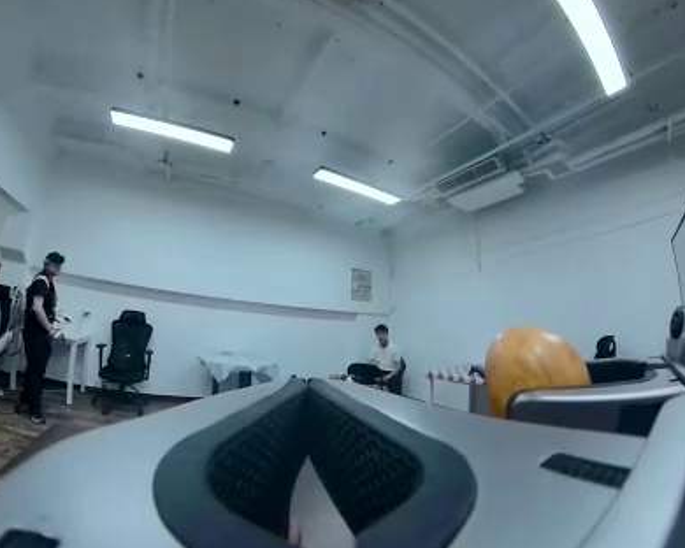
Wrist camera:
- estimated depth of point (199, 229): 3.53 m
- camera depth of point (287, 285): 4.21 m
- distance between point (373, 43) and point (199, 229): 3.26 m
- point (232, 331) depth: 3.70 m
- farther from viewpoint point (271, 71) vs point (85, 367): Point (85, 367)
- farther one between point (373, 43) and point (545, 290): Point (545, 290)
